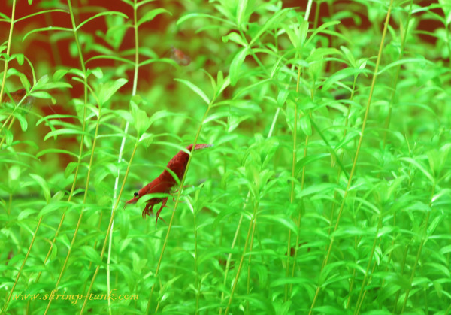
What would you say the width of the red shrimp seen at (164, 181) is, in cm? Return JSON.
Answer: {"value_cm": 0.4}
